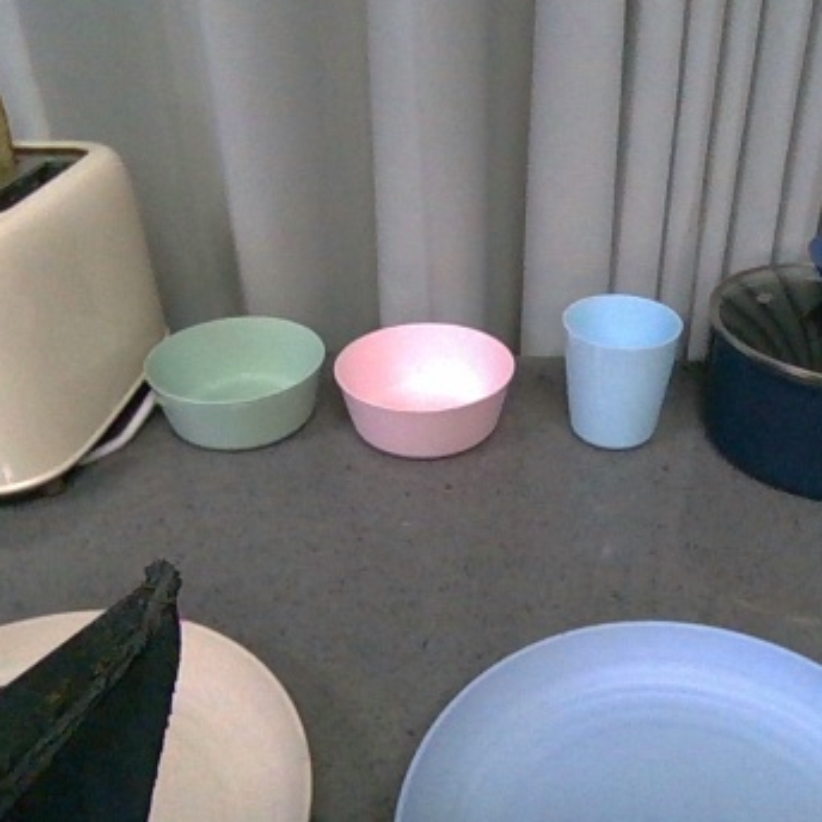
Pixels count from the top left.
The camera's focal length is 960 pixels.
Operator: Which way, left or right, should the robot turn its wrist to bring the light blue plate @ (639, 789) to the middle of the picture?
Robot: right
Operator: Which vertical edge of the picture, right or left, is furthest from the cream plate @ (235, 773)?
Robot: right
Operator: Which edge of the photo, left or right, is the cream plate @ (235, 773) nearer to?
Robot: left
